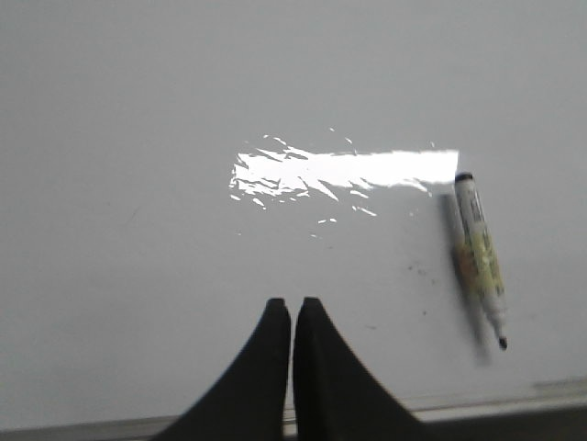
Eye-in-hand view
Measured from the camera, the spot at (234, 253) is 32.0 centimeters away.
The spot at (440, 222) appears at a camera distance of 35.4 centimeters.
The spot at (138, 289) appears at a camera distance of 30.1 centimeters.
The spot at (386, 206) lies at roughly 35.2 centimeters from the camera.
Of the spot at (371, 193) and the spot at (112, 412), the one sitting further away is the spot at (371, 193).
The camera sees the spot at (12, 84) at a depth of 33.5 centimeters.
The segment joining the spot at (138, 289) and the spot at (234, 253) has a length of 6.8 centimeters.
